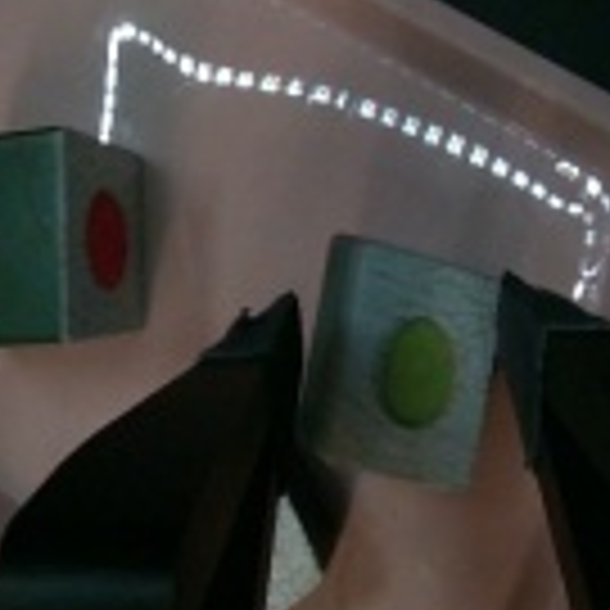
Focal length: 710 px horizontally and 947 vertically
[request] Can you see whether pixel (x=51, y=503) or pixel (x=47, y=151) is farther from the camera?
[reply] That's pixel (x=47, y=151).
[request] Can you tell if pixel (x=309, y=38) is more than 8cm away from the camera? Yes or no?
[reply] yes
[request] For my depth test, please say which of pixel (x=124, y=445) and pixel (x=264, y=20) is the farther object.
[reply] The farther one is pixel (x=264, y=20).
[request] Please report the distance between the lens and pixel (x=33, y=255). (in cm)
[reply] About 15.8cm from the camera.
